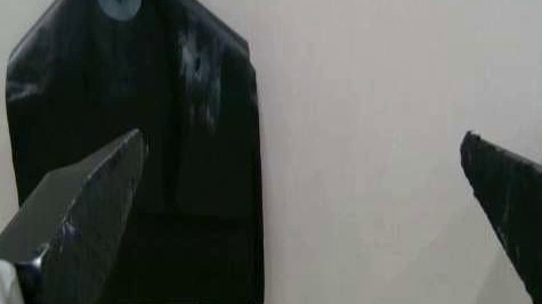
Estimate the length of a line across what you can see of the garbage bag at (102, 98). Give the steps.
Actual size ≈ 30.1 cm
Edges: (6, 102), (255, 92)
Apparent size = sqrt((255 - 6)^2 + (102 - 92)^2) = 249 px
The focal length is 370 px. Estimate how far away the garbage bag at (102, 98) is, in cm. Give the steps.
Depth = focal length * actual size / apparent size = 370 * 30.1 / 249 = 44.7 cm
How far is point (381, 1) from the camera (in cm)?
43.1
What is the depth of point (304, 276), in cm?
51.3
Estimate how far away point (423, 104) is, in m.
0.453
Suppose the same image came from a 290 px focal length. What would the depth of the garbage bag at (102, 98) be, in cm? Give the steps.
Depth = focal length * actual size / apparent size = 290 * 30.1 / 249 = 35.1 cm
